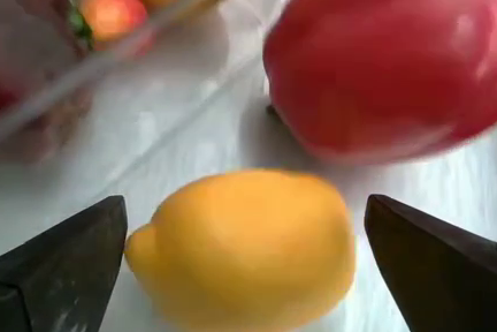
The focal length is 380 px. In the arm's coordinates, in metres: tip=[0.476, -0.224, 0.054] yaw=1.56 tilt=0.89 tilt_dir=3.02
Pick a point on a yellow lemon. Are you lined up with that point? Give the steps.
Yellow lemon: pixel (241, 251)
Where the gripper would land if lowered straight down: (247, 213)
Gap right in the picture ≈ -0.005 m
Gap up in the picture ≈ -0.014 m
Picture right, in the arm's axes = (cos(yaw), sin(yaw)) = (cos(1.56), sin(1.56)) = (0.011, 1.000)
Picture up, in the arm's axes = (-sin(yaw), cos(yaw)) = (-1.000, 0.011)
Move = gap right × picture right + gap up × picture up = -0.005 × (0.011, 1.000) + (-0.014) × (-1.000, 0.011) = (0.014, -0.005) m
Target = tip + move = (0.476, -0.224) + (0.014, -0.005) = (0.490, -0.229) m
Distance to move = √(0.014² + (-0.005)²) = 0.015 m
Lined up (within 0.02 m)? 0.015 < 0.02, so yes
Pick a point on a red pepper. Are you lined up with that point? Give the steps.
Red pepper: pixel (402, 50)
Where the gripper would land if lowered straight down: (247, 213)
Gap right in the picture ≈ 0.041 m
Gap up in the picture ≈ 0.040 m
Picture right, in the arm's axes = (cos(yaw), sin(yaw)) = (cos(1.56), sin(1.56)) = (0.011, 1.000)
Picture up, in the arm's axes = (-sin(yaw), cos(yaw)) = (-1.000, 0.011)
Move = gap right × picture right + gap up × picture up = 0.041 × (0.011, 1.000) + 0.040 × (-1.000, 0.011) = (-0.040, 0.041) m
Target = tip + move = (0.476, -0.224) + (-0.040, 0.041) = (0.436, -0.183) m
Distance to move = √((-0.040)² + 0.041²) = 0.057 m
Lined up (within 0.02 m)? 0.057 ≥ 0.02, so no
